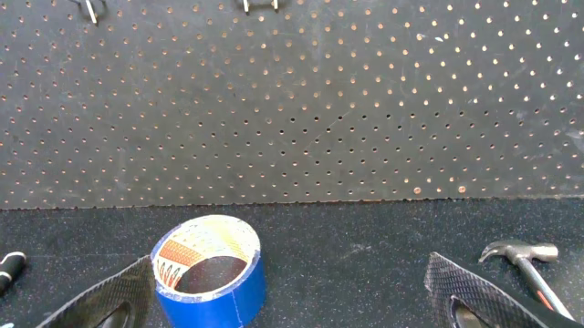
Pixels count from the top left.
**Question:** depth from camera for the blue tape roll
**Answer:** It's about 223 millimeters away.

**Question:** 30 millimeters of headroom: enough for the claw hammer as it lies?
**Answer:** Yes

